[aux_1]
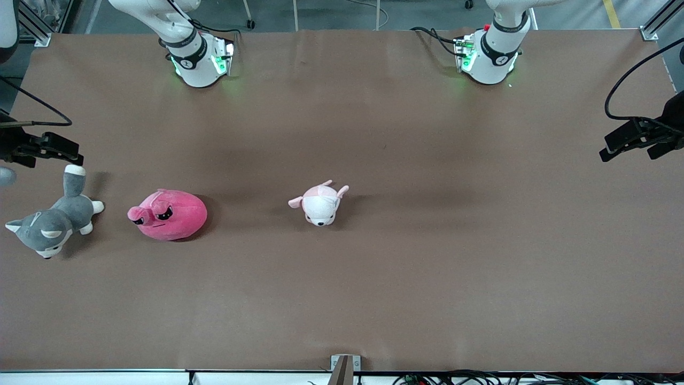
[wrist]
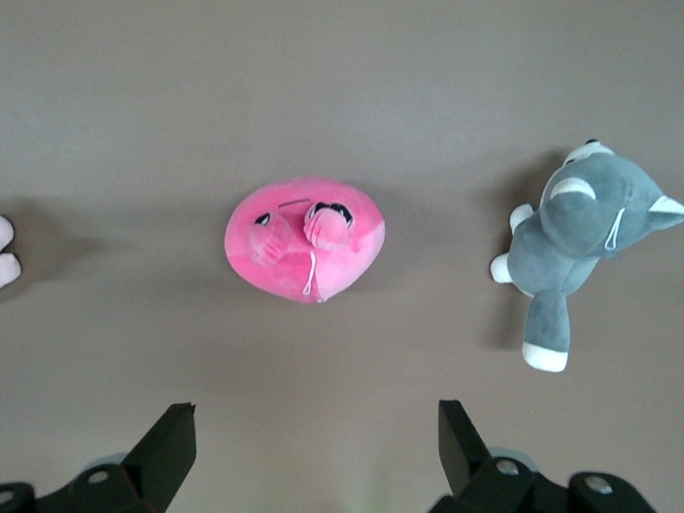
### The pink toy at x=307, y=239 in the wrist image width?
roughly 6.7 inches

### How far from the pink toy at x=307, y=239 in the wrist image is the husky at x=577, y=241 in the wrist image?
roughly 11.5 inches

